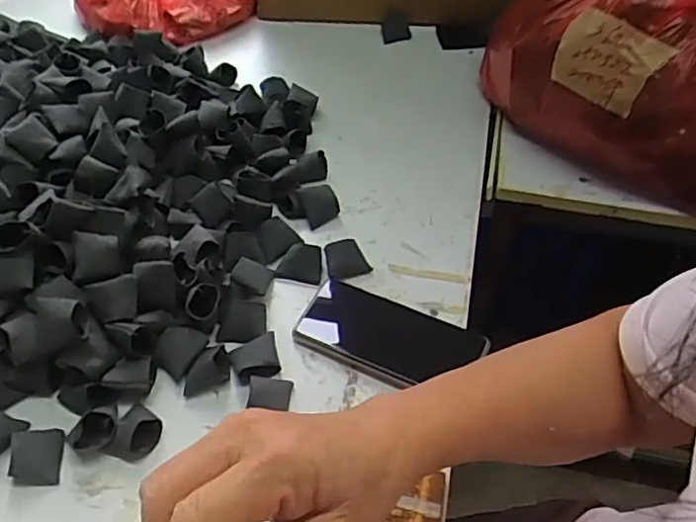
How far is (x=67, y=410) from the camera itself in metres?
0.51

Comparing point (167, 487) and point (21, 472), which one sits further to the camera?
point (21, 472)

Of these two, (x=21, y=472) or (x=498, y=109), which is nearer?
(x=21, y=472)

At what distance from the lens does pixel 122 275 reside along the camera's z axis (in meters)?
0.52

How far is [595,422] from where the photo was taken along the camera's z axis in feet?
1.17

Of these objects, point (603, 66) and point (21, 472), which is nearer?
point (21, 472)

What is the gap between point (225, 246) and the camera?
59.9 cm

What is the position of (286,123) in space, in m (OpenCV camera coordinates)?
(-0.073, -0.162, 0.721)

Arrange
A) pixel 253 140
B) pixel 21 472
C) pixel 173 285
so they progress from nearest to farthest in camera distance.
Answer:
pixel 21 472 → pixel 173 285 → pixel 253 140

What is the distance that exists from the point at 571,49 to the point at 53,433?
583 mm

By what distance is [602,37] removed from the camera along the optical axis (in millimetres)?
584

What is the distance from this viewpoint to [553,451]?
1.157 feet

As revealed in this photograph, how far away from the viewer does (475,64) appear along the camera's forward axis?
850mm

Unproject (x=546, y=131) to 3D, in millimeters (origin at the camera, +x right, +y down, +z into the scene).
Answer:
(220, -143, 681)

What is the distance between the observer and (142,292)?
53.5 cm

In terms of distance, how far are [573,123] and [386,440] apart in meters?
0.48

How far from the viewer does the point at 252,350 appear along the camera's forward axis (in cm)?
52.6

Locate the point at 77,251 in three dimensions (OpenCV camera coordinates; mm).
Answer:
(-233, -8, 528)

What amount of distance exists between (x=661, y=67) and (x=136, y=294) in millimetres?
520

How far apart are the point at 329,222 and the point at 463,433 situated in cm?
37.6

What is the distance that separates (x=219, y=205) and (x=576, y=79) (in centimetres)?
37.9

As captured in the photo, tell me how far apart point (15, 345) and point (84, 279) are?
0.07 m

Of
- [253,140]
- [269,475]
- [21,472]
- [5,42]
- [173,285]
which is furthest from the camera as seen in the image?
[5,42]
